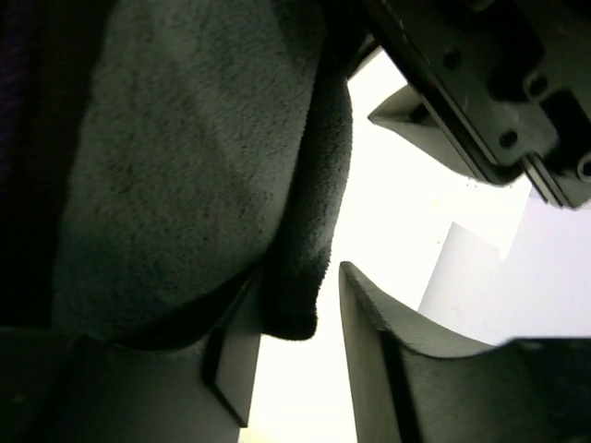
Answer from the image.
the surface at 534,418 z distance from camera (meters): 0.033
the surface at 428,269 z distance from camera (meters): 0.723
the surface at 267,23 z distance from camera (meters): 0.101
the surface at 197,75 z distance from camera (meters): 0.091
